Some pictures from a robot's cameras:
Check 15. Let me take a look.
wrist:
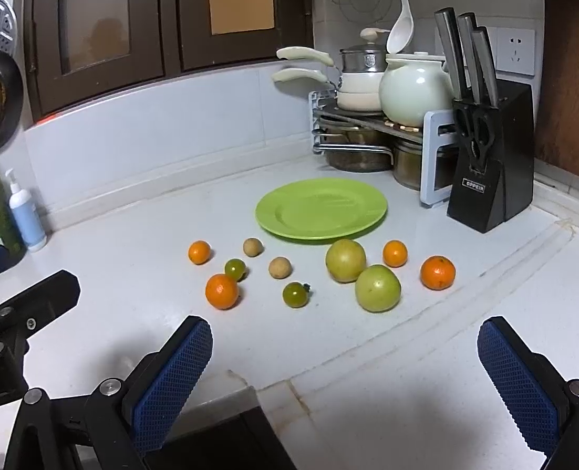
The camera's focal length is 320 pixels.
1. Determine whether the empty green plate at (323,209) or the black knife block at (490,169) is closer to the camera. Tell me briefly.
The black knife block, by the look of it.
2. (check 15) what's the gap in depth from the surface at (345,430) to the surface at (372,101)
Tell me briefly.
That's about 38 cm.
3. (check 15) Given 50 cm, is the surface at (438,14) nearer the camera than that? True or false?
True.
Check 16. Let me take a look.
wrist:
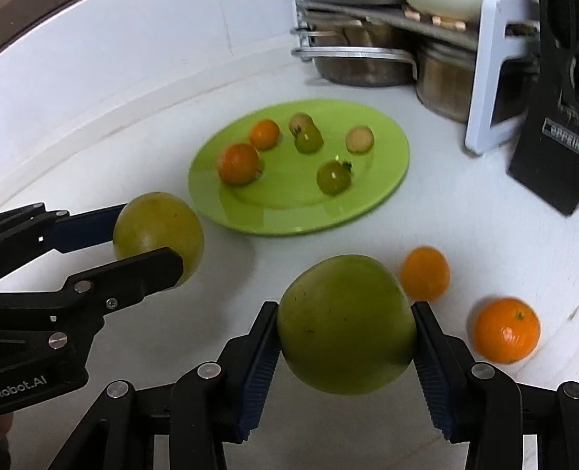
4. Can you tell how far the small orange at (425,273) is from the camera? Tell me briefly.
Somewhere near 18 cm.
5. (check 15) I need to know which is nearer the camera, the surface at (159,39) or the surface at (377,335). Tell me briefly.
the surface at (377,335)
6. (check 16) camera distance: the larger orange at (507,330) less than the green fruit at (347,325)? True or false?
False.
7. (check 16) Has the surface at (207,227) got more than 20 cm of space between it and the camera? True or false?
True.
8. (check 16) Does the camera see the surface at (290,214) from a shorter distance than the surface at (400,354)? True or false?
False.
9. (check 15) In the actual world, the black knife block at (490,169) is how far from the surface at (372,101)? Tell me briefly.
Roughly 30 cm.
